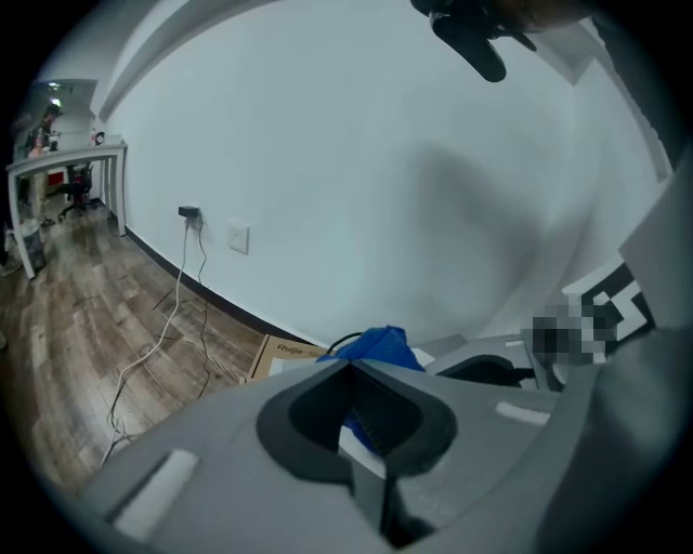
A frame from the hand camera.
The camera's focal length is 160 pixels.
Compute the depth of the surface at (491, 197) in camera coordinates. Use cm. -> 28.9 cm.
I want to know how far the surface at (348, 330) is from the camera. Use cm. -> 51.1 cm.
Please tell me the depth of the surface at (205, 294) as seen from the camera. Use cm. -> 59.0 cm.
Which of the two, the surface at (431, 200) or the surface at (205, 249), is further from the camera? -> The surface at (205, 249).
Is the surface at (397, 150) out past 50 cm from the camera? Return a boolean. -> False
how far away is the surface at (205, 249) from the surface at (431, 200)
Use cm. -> 75.1 cm.
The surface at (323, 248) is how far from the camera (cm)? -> 41.9 cm.
